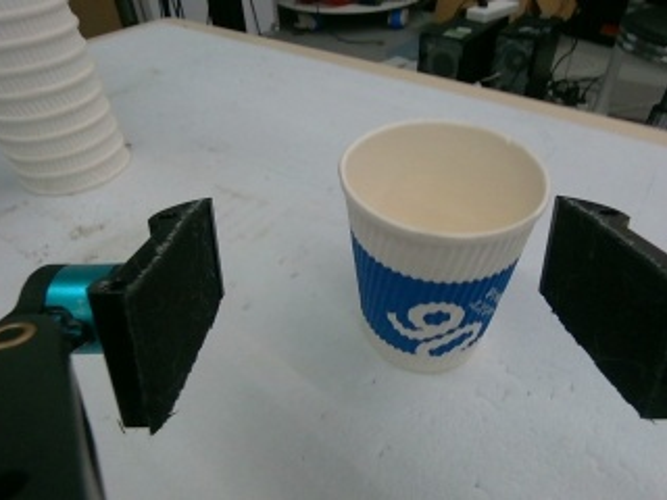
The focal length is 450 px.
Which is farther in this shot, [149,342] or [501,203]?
[501,203]

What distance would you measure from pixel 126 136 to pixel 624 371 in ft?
1.36

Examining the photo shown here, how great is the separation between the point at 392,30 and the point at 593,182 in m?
2.85

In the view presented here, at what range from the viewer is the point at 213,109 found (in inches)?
17.12

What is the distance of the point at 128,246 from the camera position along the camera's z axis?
28.6 centimetres

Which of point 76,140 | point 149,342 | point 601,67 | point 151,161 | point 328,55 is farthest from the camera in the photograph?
point 601,67

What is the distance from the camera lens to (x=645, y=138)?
0.36 m

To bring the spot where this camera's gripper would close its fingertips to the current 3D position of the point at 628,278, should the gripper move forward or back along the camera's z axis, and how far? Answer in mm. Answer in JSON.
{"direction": "back", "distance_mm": 34}

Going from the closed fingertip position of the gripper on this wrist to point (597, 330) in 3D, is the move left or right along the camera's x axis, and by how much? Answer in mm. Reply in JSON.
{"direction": "right", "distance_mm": 40}

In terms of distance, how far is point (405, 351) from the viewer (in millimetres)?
199

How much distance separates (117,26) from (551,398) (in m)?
2.18

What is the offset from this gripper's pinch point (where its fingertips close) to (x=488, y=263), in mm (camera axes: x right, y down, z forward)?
(43, -2, 47)

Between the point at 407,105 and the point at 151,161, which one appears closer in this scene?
the point at 151,161

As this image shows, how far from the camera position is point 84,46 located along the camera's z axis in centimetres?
30.5

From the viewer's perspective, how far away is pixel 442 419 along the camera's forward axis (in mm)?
191

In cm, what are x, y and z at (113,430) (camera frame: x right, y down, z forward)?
(-9.4, 7.7, 19.5)

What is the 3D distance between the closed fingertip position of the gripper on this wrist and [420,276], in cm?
5.6

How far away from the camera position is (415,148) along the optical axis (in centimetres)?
19.8

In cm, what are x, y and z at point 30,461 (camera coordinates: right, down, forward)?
(-3.1, 2.2, 4.7)

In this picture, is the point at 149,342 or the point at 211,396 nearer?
the point at 149,342

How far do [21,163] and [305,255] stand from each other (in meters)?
0.21

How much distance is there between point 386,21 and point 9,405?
332.6 centimetres

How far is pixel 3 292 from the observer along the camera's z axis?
26.1 cm

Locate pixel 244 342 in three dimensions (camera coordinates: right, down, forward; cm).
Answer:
(-4.4, 4.6, 22.7)

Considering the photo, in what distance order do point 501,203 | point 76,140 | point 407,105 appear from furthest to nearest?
1. point 407,105
2. point 76,140
3. point 501,203

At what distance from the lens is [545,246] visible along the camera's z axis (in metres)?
0.27

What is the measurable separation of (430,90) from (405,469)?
373mm
